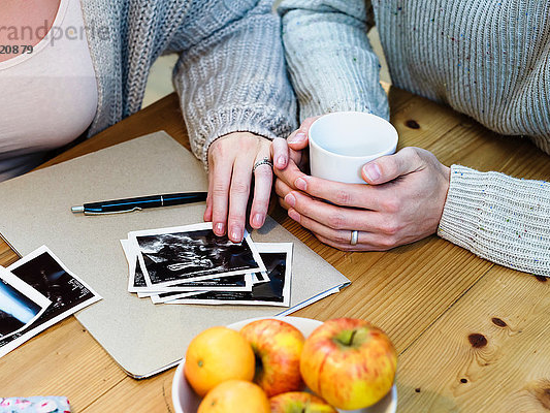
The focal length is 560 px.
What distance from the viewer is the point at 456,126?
1.04 metres

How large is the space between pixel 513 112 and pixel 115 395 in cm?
74

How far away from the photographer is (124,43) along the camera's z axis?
39.8 inches

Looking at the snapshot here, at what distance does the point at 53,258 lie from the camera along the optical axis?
732mm

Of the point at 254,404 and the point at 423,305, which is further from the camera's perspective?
the point at 423,305

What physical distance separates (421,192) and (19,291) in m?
0.54

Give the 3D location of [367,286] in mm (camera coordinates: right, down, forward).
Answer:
(122, 105, 730)

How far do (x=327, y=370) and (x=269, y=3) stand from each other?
3.04ft

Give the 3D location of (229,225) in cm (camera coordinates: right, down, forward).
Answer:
(-6, 3, 78)

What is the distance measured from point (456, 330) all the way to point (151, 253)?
1.31 feet

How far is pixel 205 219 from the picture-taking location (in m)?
0.81

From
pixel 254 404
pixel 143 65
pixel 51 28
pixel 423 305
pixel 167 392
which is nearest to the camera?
pixel 254 404

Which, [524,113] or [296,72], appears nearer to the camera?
[524,113]

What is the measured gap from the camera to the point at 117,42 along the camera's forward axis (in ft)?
3.11

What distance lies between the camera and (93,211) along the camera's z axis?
0.80 meters

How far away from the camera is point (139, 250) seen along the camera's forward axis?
741mm

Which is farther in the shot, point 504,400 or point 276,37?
point 276,37

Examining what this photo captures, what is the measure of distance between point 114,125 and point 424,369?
0.68 meters

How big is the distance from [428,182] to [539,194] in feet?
0.52

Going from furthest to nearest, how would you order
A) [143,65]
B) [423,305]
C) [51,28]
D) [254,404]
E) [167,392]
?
[143,65]
[51,28]
[423,305]
[167,392]
[254,404]

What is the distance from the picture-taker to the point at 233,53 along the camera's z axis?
3.51 feet

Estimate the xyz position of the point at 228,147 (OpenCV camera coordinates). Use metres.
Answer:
(-0.07, -0.09, 0.86)

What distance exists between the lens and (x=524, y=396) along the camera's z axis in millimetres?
604
